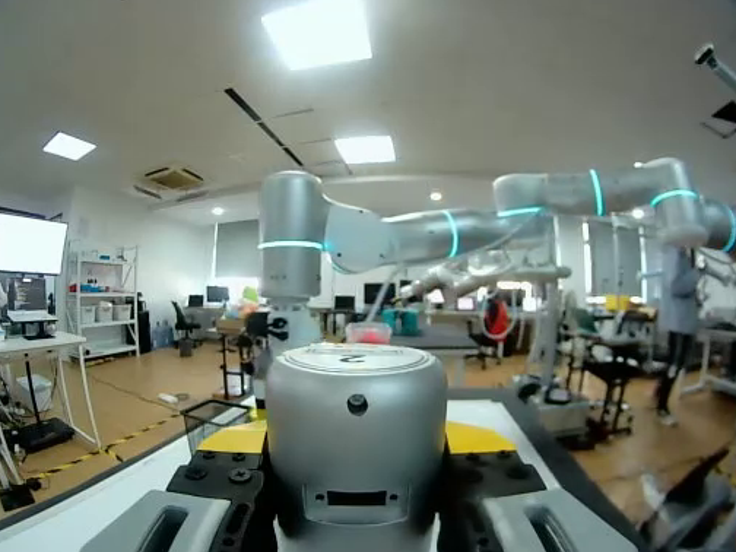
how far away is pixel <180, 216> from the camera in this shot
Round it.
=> Approximately 190 in.
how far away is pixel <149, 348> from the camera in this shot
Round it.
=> Approximately 160 in.
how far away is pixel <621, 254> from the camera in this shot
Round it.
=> Approximately 139 in.
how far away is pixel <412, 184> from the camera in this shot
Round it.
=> Approximately 164 in.
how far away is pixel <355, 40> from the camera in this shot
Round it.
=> Approximately 61 in.
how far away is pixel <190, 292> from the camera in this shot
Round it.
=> Approximately 202 in.
